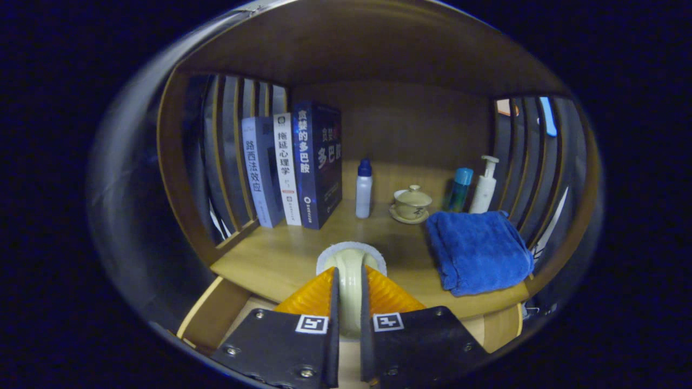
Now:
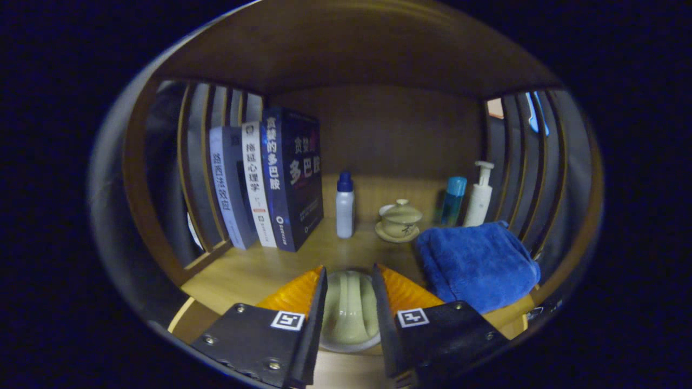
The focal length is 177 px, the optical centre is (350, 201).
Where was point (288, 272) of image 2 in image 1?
[311, 247]
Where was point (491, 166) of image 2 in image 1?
[496, 160]
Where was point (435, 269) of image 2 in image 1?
[441, 246]
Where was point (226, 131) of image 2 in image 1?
[258, 121]
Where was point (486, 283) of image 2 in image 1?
[483, 262]
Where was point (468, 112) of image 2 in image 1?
[478, 109]
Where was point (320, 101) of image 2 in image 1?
[342, 94]
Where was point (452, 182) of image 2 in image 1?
[460, 173]
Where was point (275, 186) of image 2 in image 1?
[305, 170]
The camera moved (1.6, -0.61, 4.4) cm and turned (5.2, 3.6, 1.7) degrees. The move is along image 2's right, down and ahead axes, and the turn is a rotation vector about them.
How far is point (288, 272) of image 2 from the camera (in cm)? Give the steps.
Match in image 1: (311, 247)
Lens distortion: too large to triangulate
Estimated depth ≈ 24.1 cm
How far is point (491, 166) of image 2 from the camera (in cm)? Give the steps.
Match in image 1: (496, 160)
Lens distortion: too large to triangulate
Estimated depth ≈ 26.2 cm
